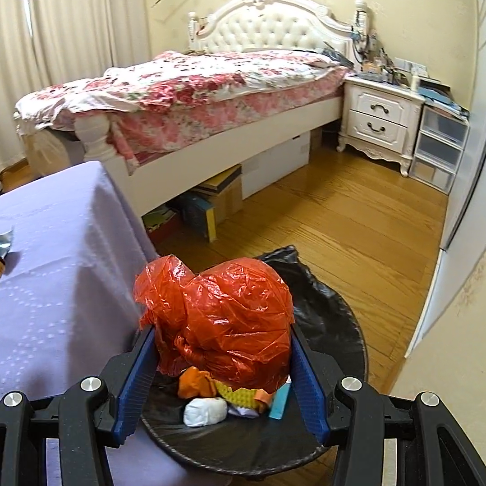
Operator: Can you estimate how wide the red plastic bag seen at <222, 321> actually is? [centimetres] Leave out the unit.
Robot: 4.0
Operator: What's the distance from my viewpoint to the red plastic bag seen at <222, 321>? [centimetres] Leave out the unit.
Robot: 9.3
